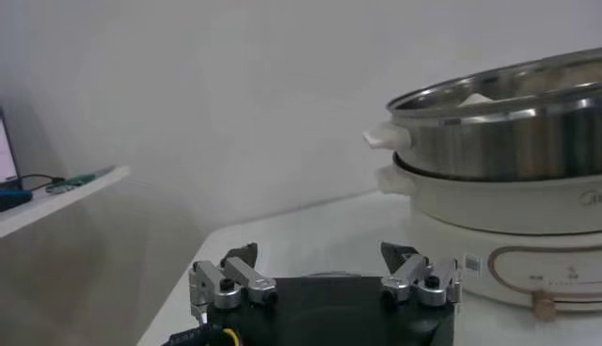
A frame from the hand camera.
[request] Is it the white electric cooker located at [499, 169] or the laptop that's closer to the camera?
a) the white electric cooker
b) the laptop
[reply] a
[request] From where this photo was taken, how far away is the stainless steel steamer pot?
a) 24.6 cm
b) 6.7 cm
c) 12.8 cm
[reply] a
